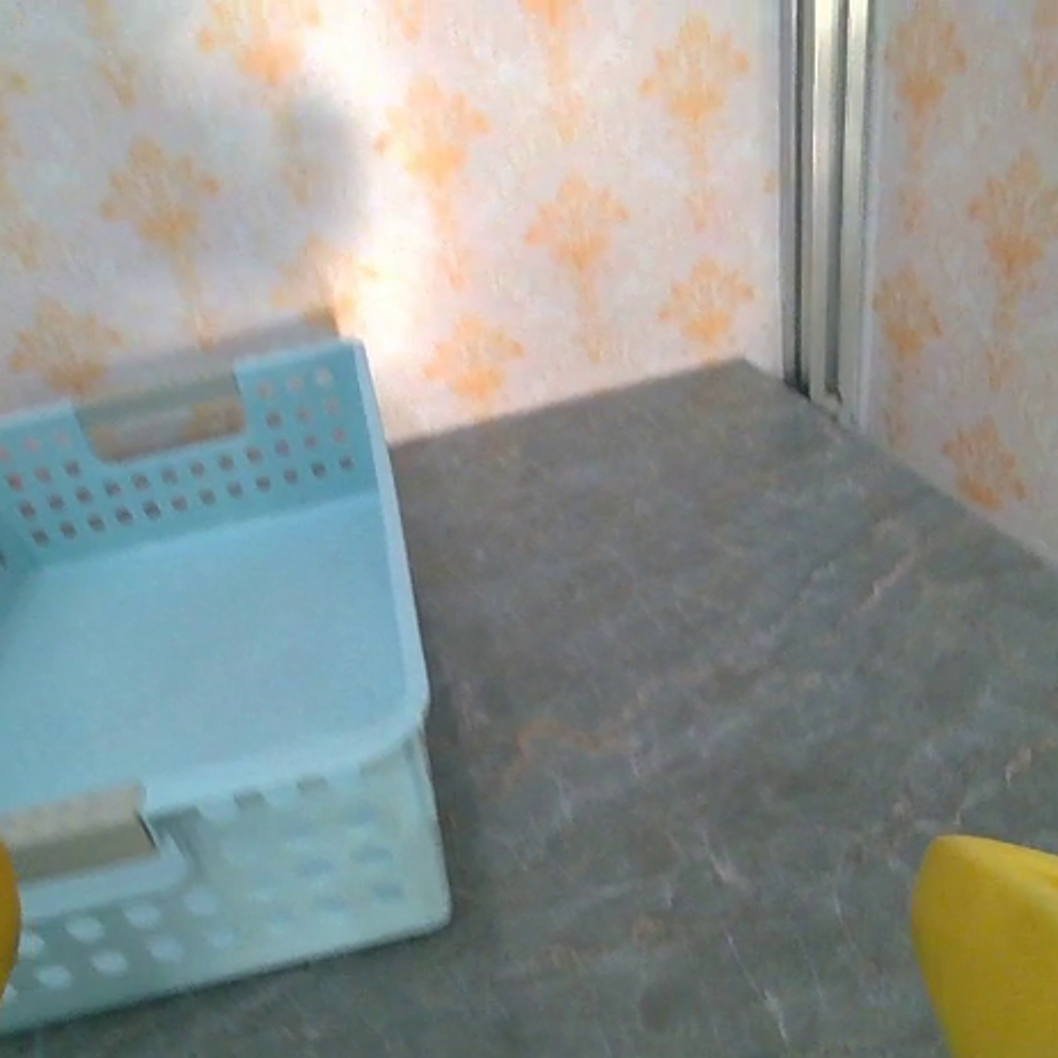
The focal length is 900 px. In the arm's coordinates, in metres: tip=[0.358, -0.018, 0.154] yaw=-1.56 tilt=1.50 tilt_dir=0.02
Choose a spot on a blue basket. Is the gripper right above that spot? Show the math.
Blue basket: at (397, 571)
Spot straight below the gripper: below the picture
Error right in the picture: about -0.029 m
Error up in the picture: about 0.151 m
Picture right, in the arm's axes = (cos(yaw), sin(yaw)) = (cos(-1.56), sin(-1.56)) = (0.011, -1.000)
Picture up, in the arm's axes = (-sin(yaw), cos(yaw)) = (1.000, 0.011)
Move = error right * picture right + error up * picture up = -0.029 * (0.011, -1.000) + 0.151 * (1.000, 0.011) = (0.151, 0.031) m
Target = tip + move = (0.358, -0.018) + (0.151, 0.031) = (0.509, 0.013) m
Distance to move = sqrt(0.151^2 + 0.031^2) = 0.154 m
Lined up (within 0.02 m)? 0.154 >= 0.02, so no
